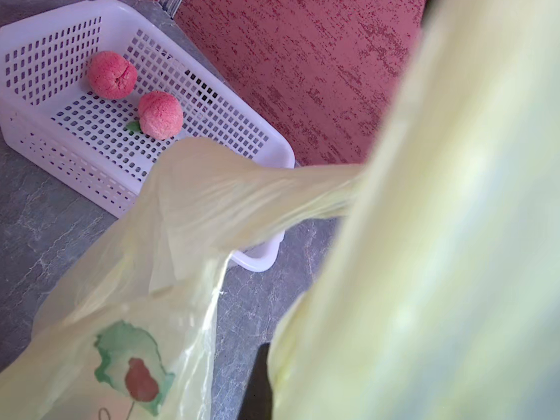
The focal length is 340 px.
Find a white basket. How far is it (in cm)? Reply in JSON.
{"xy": [17, 70], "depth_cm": 34.6}
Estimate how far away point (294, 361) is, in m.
0.083
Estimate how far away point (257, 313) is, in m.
0.459
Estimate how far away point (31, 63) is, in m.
0.363
